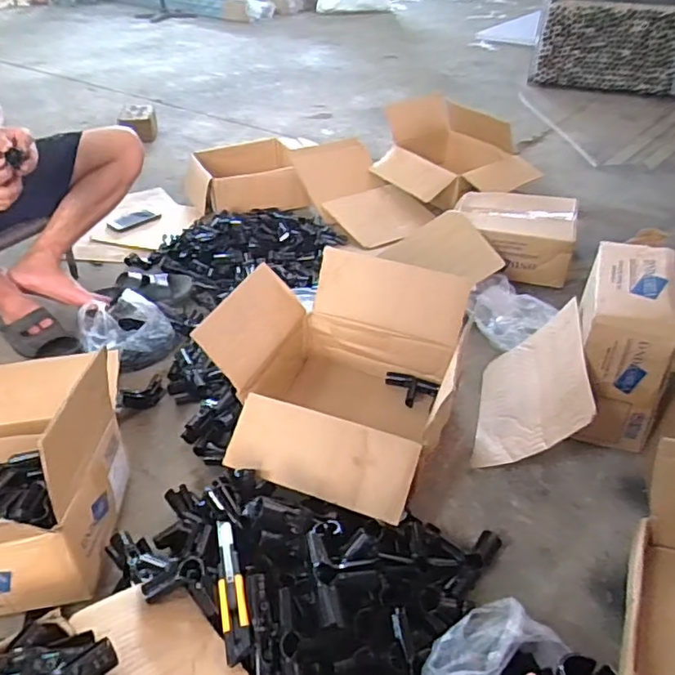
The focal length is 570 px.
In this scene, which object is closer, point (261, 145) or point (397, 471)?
point (397, 471)

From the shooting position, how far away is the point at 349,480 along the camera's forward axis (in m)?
0.92

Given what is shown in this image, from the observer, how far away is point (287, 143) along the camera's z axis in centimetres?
213.5

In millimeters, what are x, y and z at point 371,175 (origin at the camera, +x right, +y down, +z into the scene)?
(124, -593, 2100)

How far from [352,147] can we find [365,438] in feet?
4.89

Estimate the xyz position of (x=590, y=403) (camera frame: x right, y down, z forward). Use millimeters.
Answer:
(413, 107, 939)

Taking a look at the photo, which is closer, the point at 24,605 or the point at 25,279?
the point at 24,605

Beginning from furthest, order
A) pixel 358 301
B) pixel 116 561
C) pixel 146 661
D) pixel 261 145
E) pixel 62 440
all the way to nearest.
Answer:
pixel 261 145, pixel 358 301, pixel 116 561, pixel 62 440, pixel 146 661

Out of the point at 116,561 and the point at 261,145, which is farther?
the point at 261,145

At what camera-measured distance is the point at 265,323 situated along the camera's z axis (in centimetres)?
111.5

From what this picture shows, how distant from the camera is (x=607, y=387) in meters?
1.04

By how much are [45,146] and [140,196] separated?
61.8 centimetres

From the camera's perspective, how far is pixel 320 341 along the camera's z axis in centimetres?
124.6

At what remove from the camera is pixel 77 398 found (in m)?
0.82

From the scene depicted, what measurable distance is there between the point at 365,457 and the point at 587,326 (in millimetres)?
471

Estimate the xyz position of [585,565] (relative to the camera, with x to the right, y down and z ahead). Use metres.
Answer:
(0.395, 0.364, 0.914)

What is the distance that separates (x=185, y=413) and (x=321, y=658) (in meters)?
0.65

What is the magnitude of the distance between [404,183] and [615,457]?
4.113 ft

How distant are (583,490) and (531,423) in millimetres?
148

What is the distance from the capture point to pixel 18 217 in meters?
1.48

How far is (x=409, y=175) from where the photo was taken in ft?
6.60

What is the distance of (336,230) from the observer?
1845mm

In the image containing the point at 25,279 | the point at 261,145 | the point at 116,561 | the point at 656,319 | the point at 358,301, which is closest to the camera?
the point at 116,561
